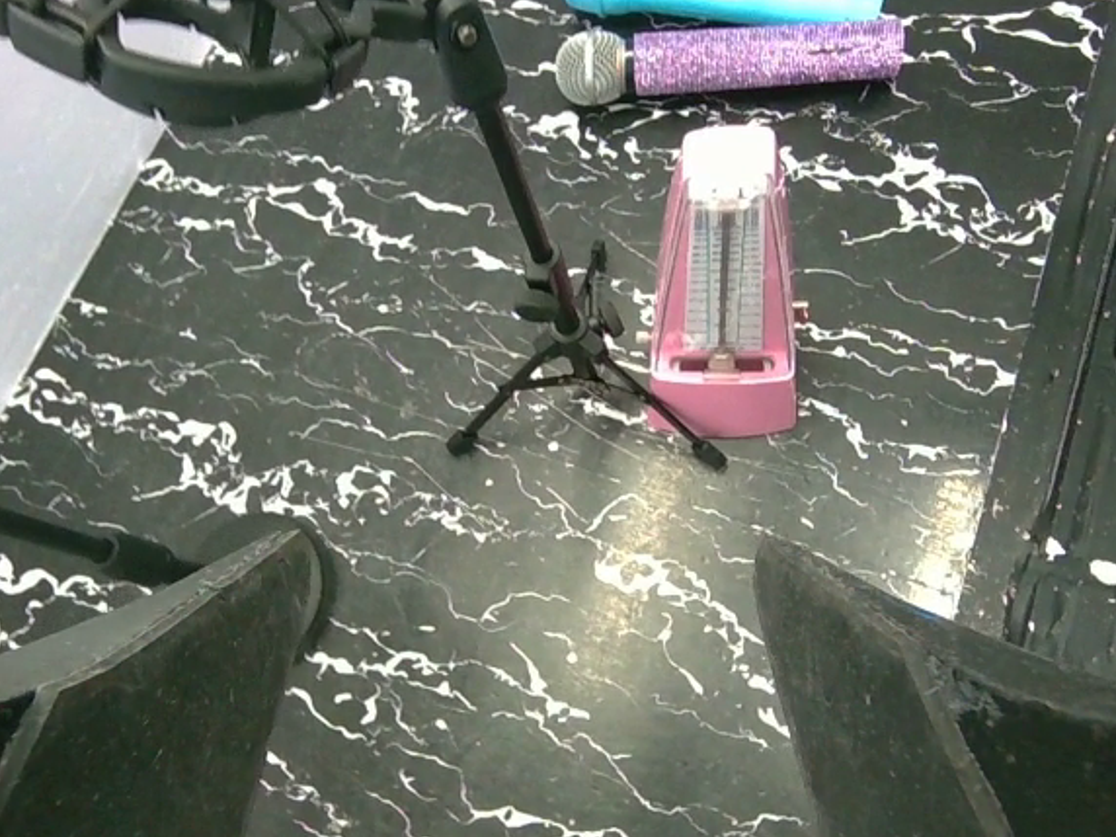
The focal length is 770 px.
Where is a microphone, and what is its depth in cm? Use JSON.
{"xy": [599, 65], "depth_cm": 54.6}
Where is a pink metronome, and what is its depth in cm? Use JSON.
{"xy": [724, 309], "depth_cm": 37.8}
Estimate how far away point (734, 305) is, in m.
0.375
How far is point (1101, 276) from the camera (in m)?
0.472
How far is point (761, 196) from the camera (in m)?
0.315
